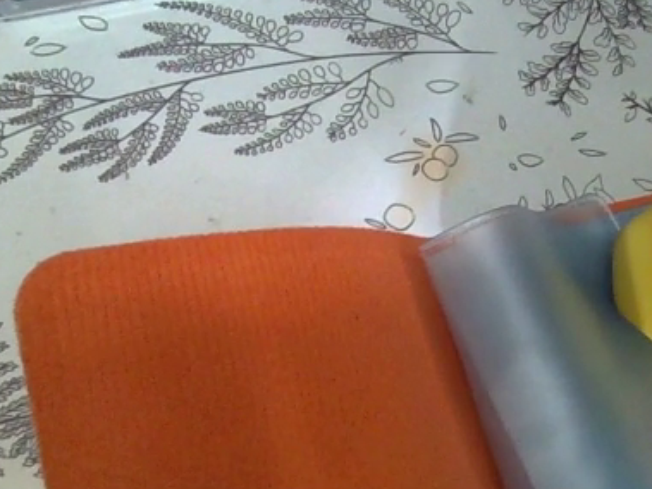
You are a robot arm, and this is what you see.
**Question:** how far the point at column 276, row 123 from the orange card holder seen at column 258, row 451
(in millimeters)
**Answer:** 65

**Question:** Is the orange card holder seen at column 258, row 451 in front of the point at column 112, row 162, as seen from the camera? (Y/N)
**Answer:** Y

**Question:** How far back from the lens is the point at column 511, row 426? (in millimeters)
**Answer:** 106

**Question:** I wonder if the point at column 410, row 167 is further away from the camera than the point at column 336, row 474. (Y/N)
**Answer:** Y

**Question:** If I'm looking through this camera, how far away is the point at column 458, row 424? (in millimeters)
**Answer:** 111

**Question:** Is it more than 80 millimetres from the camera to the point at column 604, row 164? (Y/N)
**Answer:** Y

